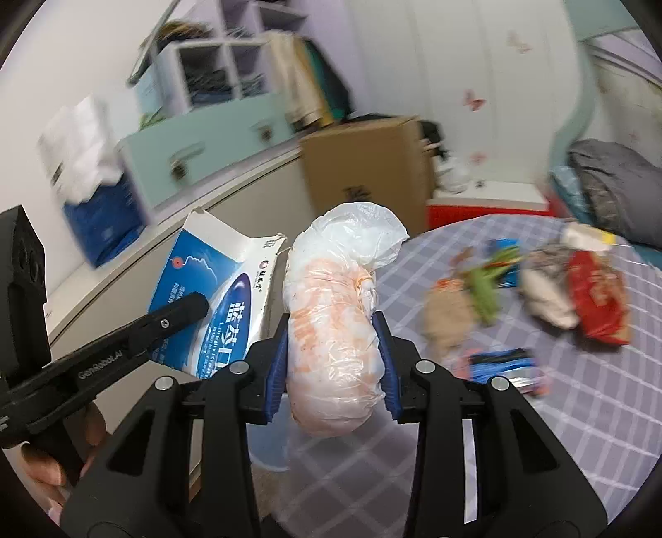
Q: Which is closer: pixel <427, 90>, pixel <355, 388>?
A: Pixel <355, 388>.
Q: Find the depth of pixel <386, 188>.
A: 923 millimeters.
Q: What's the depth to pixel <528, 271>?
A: 223 millimeters.
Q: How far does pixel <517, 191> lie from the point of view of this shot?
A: 1114 millimeters.
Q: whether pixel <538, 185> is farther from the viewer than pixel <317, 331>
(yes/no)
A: Yes.
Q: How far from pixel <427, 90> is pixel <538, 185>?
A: 891 millimeters.
